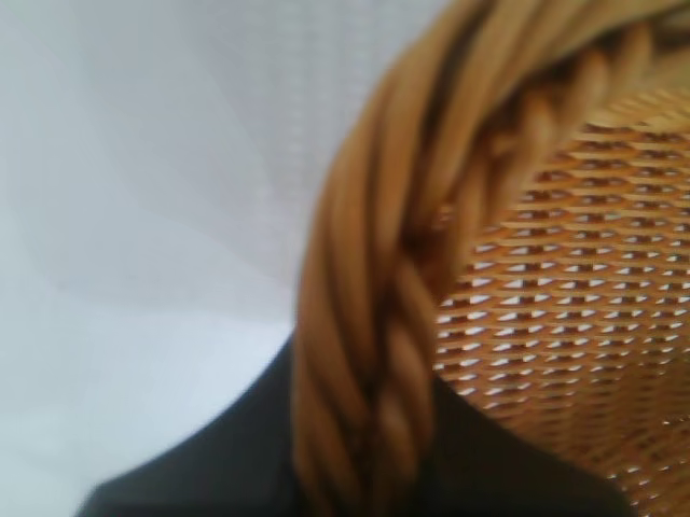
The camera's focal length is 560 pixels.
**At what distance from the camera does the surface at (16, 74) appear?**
17.5 cm

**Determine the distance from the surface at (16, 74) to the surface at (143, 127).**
3.9 cm

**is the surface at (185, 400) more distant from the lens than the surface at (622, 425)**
yes

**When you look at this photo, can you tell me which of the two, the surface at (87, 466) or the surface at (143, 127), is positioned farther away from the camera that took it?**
the surface at (87, 466)

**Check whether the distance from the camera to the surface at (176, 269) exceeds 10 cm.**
yes

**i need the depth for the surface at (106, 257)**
20.2 cm

